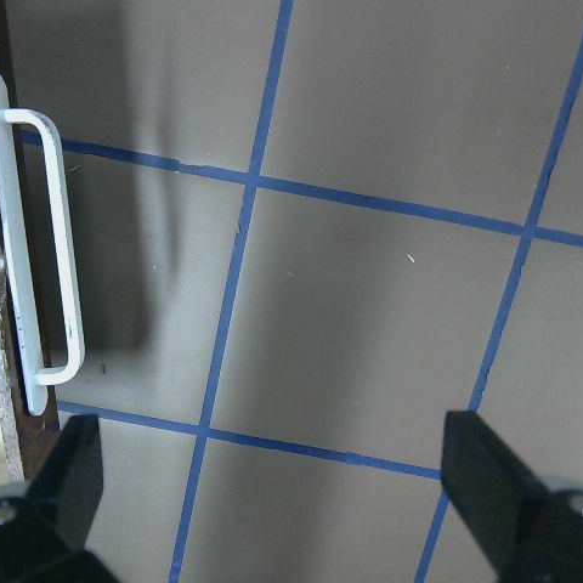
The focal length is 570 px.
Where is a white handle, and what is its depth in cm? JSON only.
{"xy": [38, 377], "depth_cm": 34.8}
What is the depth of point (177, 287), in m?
0.502
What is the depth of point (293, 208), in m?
0.482
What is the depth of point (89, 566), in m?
0.088
